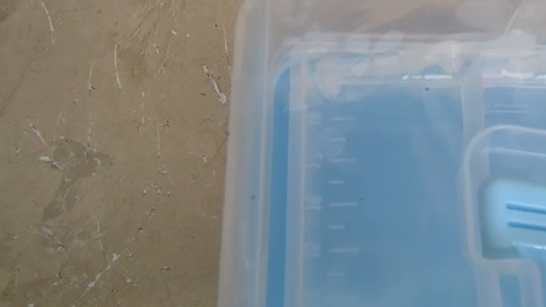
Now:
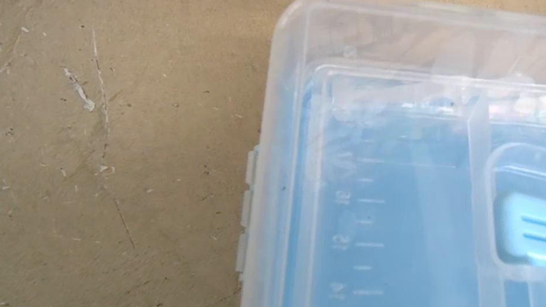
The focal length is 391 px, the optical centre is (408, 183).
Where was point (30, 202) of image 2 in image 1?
[182, 184]
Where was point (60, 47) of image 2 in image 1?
[199, 47]
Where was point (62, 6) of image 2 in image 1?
[200, 7]
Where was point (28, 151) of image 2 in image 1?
[179, 140]
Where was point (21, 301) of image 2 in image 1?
[178, 266]
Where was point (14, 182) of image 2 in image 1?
[170, 167]
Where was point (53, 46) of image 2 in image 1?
[194, 46]
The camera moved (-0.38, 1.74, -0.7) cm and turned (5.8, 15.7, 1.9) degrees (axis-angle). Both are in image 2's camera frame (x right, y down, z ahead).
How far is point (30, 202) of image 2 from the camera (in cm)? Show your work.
Same point in image 1: (182, 184)
Lens distortion: small
Corrected for the turn = (182, 184) rotated by (-5.8, -15.7, -1.9) degrees = (5, 241)
Parallax in y = 241 − 202 = 39 px
Pixels from centre = 241 − 183 = 58 px
Depth = (focal length × move down − pixels from centre × move ahead) ÷ parallax = (391 × 1.74 − 58 × (-0.7)) ÷ 39 = (680.34 − (-40.6)) ÷ 39 = 720.94 ÷ 39 = 18.5 cm
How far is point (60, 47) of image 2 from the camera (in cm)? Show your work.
Same point in image 1: (199, 47)
Lens distortion: small, but non-square pixels can throw off triangulation
Depth ≈ 20.6 cm
